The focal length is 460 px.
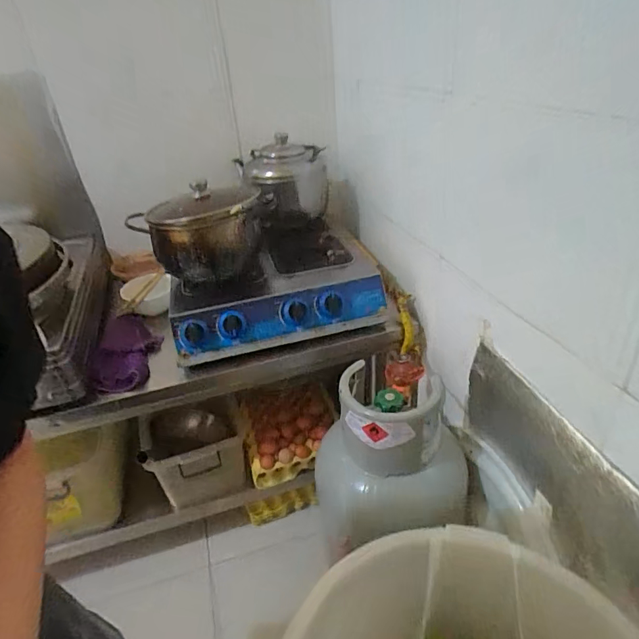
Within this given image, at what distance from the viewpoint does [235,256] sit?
1.001 meters

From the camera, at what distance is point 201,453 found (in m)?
1.127

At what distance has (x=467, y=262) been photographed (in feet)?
4.875

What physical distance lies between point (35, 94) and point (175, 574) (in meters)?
1.276

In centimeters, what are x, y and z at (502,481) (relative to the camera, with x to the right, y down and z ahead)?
(36.4, 32.2, 91.5)

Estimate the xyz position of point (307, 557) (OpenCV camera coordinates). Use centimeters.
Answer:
(-3.1, 65.0, 125.8)

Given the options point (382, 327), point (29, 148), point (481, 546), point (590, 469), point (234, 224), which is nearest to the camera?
point (590, 469)

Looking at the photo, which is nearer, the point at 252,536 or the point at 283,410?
the point at 252,536

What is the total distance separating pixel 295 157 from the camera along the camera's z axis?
3.897 ft

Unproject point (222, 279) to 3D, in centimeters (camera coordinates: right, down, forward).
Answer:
(-21.1, -8.6, 100.1)

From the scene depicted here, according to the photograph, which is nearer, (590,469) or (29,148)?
(590,469)

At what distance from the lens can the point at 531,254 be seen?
1370 millimetres

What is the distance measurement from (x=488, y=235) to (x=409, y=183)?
289mm

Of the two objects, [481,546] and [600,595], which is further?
[481,546]

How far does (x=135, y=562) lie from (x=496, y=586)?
965 millimetres

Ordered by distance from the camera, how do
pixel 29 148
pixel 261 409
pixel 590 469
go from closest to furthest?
pixel 590 469 → pixel 29 148 → pixel 261 409

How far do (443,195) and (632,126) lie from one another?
0.455m

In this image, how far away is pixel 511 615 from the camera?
2.408 ft

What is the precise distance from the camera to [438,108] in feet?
3.259

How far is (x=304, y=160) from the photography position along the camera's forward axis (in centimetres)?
119.6

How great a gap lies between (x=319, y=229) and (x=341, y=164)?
0.757 feet

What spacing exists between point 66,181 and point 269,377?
0.759m

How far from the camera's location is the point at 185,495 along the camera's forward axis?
119.5 cm
